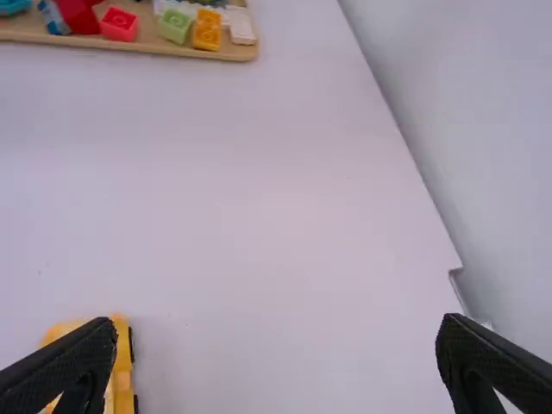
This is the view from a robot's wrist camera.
distance from camera to the surface at <451, 325>? [cm] No need to be exact. Leave out the unit.

9

Need depth of the surface at <501, 219> from the camera. [cm] No need to be exact. Leave out the unit.

40

I want to know how far the surface at <92, 394> is from the camera. [cm] No need to be exact. Leave out the unit.

8

The surface at <246, 240> is further than the surface at <181, 332> by how much? [cm] No need to be exact. Leave out the unit.

6

The surface at <291, 34> is how far from the camera? [cm] No need to be exact. Leave out the unit.

52

Can you tell if the surface at <360, 80> is more than 20 cm away from the camera? True or false?

true

